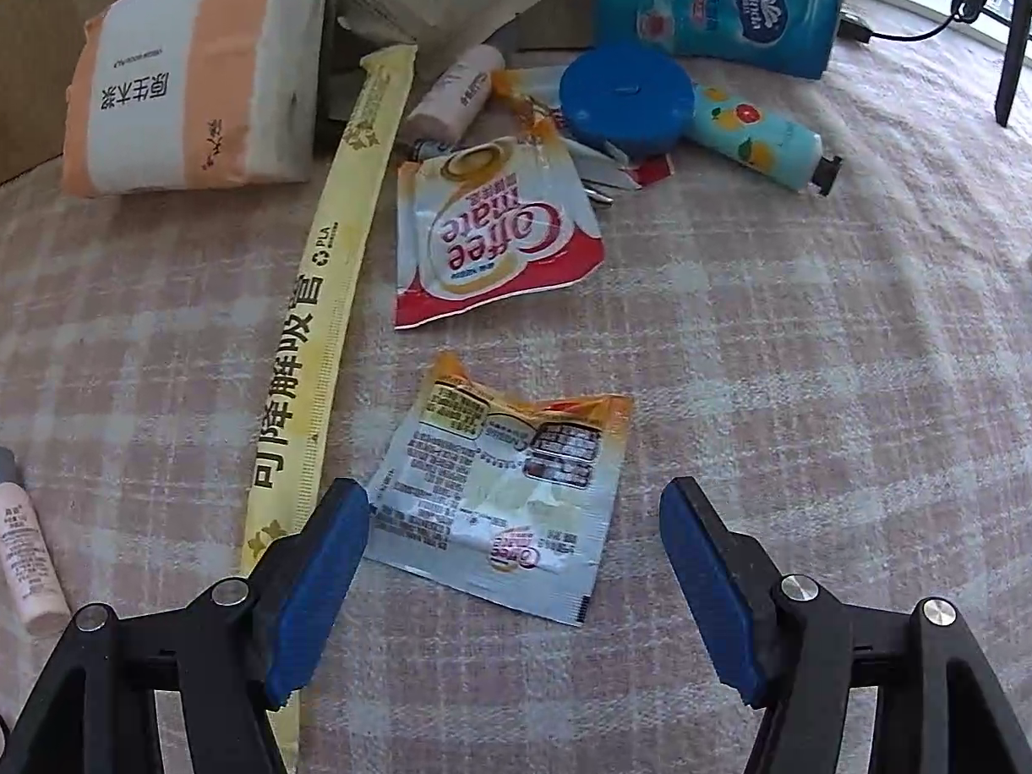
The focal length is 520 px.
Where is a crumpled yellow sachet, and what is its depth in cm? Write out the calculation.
Position in the image: (502, 500)
Edges: (385, 457), (612, 515)
Size in pixels = √((612 - 385)² + (515 - 457)²) = 234 px
Physical size ≈ 5.9 cm
Distance = focal length × physical size / size in pixels = 520 × 5.9 / 234 = 13.1 cm
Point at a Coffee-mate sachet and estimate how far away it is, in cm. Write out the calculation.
Position in the image: (488, 234)
Edges: (398, 243), (586, 191)
Size in pixels = √((586 - 398)² + (243 - 191)²) = 195 px
Physical size ≈ 5.9 cm
Distance = focal length × physical size / size in pixels = 520 × 5.9 / 195 = 15.7 cm
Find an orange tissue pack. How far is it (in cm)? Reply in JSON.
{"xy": [193, 79], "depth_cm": 12.8}
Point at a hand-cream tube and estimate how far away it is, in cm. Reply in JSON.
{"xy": [761, 134], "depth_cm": 16.2}
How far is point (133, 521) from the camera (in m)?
0.124
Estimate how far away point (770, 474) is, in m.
0.128
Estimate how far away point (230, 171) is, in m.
0.140
